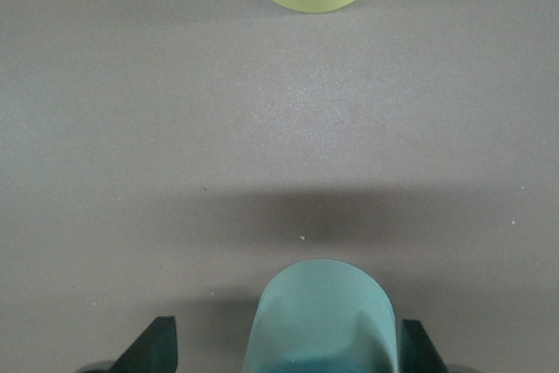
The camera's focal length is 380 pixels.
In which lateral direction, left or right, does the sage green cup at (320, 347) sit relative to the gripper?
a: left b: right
b
